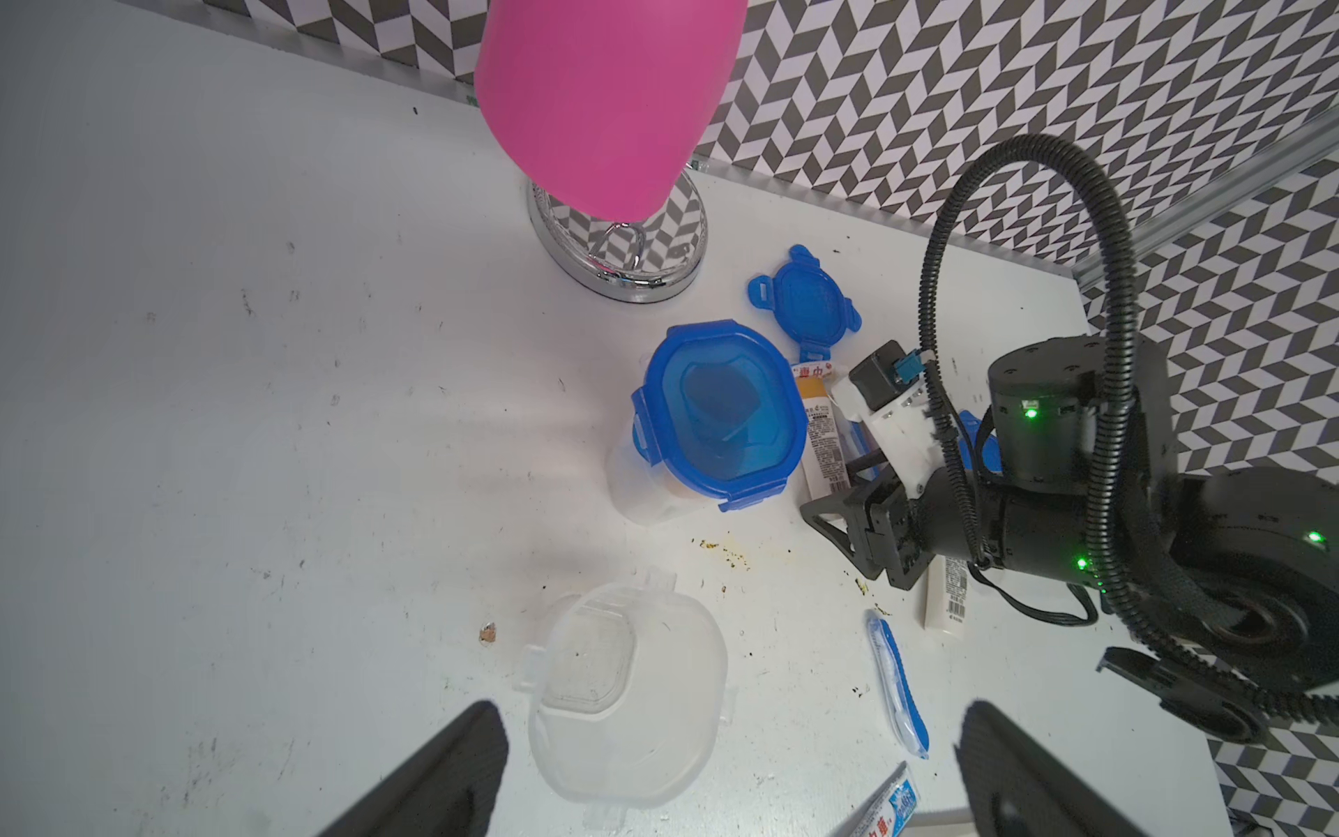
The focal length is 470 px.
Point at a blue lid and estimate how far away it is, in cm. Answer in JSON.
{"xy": [722, 420], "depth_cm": 23.3}
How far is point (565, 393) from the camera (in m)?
0.349
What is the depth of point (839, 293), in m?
0.479
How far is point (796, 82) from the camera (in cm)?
41.2
